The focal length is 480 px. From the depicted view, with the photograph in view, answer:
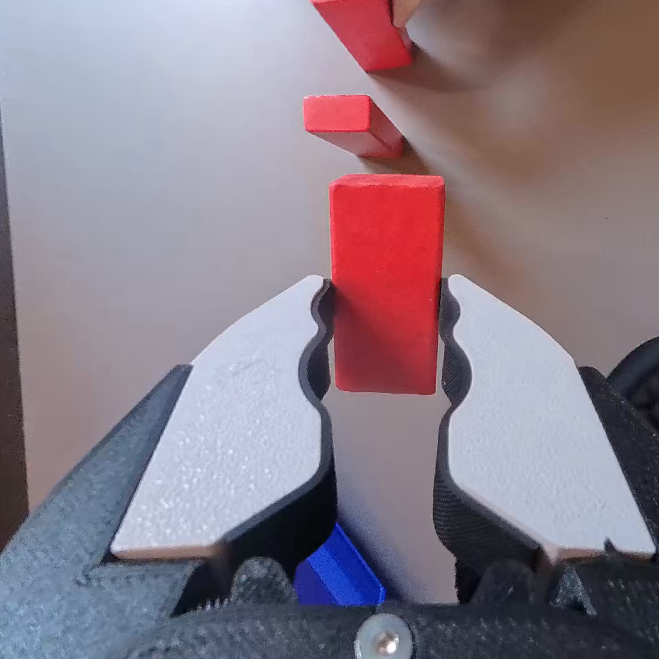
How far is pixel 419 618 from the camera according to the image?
0.171 ft

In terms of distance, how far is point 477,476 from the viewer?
0.07m

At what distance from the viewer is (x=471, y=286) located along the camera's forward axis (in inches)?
4.54

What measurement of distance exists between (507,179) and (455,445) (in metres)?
0.24

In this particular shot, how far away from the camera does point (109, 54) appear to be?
32.9 centimetres

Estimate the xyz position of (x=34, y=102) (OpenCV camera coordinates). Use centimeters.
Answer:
(-19.5, -15.6, 35.3)

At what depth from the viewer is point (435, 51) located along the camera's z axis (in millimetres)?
267

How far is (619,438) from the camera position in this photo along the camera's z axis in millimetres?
74

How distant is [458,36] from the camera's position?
26.2 cm

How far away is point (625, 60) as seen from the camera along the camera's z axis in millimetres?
238

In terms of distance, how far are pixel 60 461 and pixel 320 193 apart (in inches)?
11.84

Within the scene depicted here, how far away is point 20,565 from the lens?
0.07 meters

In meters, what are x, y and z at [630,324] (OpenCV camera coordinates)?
(0.182, -0.003, 0.266)

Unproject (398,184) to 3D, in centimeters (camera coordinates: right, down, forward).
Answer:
(1.9, -3.7, 12.0)
